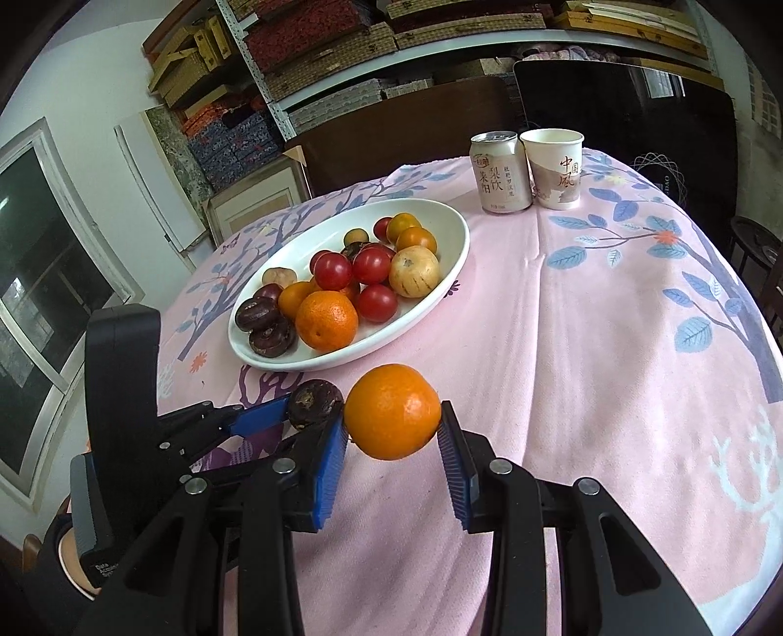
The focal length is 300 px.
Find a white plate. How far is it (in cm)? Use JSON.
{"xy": [441, 219], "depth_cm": 29.1}
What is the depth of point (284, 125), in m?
0.98
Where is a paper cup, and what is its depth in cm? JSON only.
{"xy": [553, 151], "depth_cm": 22.9}
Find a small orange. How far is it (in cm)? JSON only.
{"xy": [392, 409], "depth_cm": 10.0}
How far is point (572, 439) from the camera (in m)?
0.13
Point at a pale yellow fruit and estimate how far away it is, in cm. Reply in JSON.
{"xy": [414, 274], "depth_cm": 22.5}
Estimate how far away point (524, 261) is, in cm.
24.4
